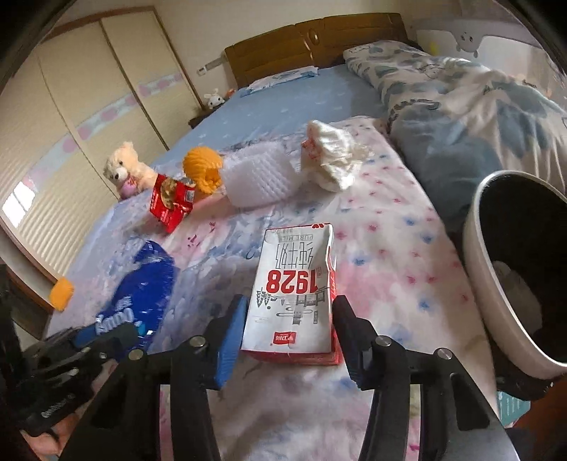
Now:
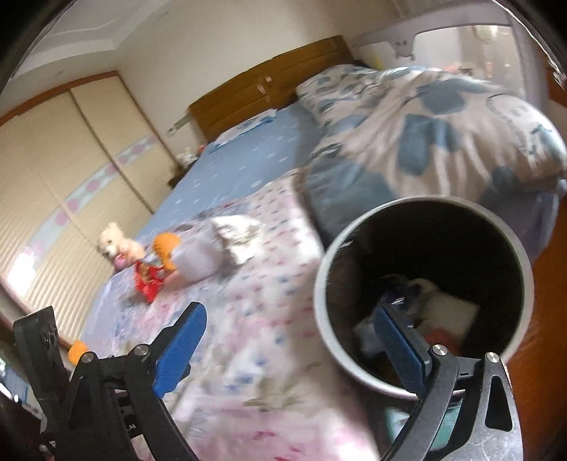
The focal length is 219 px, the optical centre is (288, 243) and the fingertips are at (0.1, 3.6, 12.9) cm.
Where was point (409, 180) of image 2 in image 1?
[513, 158]
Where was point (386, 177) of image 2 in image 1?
[494, 147]
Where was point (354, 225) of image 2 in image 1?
[488, 179]
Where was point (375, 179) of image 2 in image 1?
[483, 145]
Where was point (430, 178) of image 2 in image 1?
[528, 164]
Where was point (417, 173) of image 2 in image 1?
[518, 155]
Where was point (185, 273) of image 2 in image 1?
[235, 195]
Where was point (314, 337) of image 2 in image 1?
[469, 302]
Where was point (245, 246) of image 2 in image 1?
[344, 170]
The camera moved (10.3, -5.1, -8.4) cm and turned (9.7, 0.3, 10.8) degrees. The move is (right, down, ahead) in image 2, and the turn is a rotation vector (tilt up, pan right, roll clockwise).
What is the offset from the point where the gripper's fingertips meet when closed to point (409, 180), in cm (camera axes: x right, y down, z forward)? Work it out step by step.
Match in image 1: (513, 158)
Lens distortion: too large to triangulate
Estimated depth: about 25.1 cm
Right of the camera: about 16.2 cm
Down from the camera: about -8.4 cm
From the fingertips = (right, down, depth) - fingertips = (16.2, -8.4, 25.1) - (0.1, 3.6, 12.9) = (16.1, -12.0, 12.2) cm
Between the fingers? no
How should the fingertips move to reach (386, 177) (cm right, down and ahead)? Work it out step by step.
Match in image 1: (494, 147)
Lens distortion: too large to triangulate
Estimated depth: about 27.0 cm
Right of the camera: about 13.6 cm
Down from the camera: about -9.1 cm
From the fingertips = (right, down, depth) - fingertips = (13.6, -9.1, 27.0) - (0.1, 3.6, 12.9) = (13.5, -12.7, 14.1) cm
Between the fingers? no
